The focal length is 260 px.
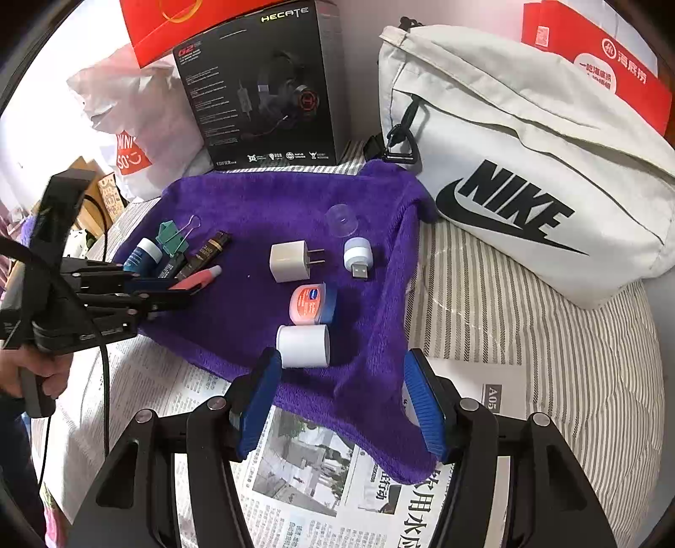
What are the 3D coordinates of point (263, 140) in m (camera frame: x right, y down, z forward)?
(-0.110, -0.205, 0.309)

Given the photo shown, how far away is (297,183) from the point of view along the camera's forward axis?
261 mm

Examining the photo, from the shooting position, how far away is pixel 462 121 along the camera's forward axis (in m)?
0.161

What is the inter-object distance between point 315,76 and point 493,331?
1.037 feet

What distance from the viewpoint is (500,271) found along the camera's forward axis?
0.692 feet

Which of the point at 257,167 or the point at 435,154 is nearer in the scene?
the point at 435,154

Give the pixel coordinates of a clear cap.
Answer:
[342, 219]

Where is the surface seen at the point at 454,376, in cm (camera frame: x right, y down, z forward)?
(7.8, 6.3, 16.1)

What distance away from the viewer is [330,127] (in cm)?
28.0

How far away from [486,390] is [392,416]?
0.242 feet

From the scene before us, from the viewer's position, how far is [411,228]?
0.202 meters

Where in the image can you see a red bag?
(599, 63)

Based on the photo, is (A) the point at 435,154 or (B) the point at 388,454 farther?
(A) the point at 435,154

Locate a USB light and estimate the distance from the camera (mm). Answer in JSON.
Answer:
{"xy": [357, 255], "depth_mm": 202}

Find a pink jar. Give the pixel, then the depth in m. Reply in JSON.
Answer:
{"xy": [310, 304], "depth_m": 0.183}

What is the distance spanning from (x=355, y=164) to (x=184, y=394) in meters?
0.336

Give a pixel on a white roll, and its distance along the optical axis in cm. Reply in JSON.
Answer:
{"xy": [304, 346], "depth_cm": 15.8}

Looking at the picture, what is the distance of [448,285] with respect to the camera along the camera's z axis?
0.209 metres

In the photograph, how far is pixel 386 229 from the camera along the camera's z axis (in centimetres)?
23.2

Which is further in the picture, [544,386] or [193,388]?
[193,388]

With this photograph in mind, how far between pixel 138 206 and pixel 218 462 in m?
0.518

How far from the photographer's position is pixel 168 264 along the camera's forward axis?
0.238m

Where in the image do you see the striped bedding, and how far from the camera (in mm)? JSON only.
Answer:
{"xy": [527, 337], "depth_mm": 172}
